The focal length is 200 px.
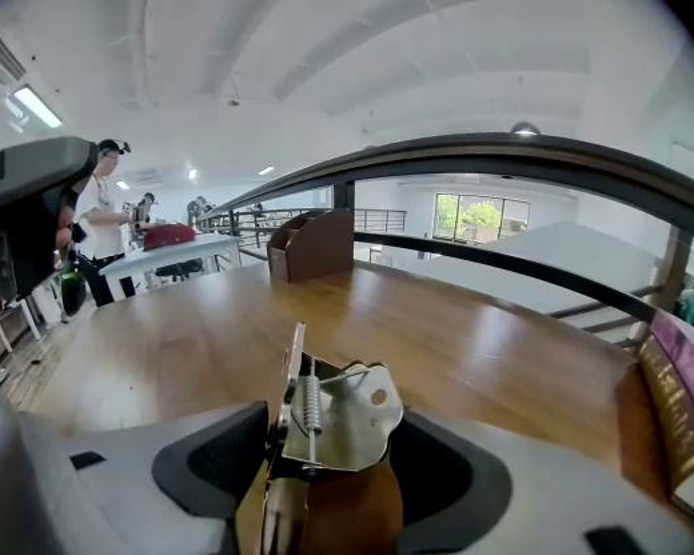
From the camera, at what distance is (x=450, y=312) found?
0.261 meters

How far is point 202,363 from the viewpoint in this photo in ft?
0.485

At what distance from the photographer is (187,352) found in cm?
15.9

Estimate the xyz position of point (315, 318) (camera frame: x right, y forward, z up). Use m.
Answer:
(-0.039, 0.243, -0.051)

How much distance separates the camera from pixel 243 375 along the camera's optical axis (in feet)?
0.461

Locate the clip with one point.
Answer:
(340, 416)

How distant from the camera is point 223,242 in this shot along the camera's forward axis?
1.100 meters

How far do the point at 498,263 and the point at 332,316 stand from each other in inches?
14.55

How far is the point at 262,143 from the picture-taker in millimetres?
3662

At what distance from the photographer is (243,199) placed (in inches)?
48.53

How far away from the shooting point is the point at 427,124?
4.321 m

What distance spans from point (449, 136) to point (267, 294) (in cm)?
46.8

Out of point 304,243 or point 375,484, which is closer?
point 375,484

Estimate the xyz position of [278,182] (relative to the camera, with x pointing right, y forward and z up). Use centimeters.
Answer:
(-30.6, 85.6, 44.5)

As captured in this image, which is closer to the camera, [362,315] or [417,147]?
[362,315]

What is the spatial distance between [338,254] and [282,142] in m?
4.766

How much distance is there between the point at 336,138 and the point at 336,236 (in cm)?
548.8

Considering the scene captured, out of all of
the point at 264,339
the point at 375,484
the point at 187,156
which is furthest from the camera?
the point at 187,156
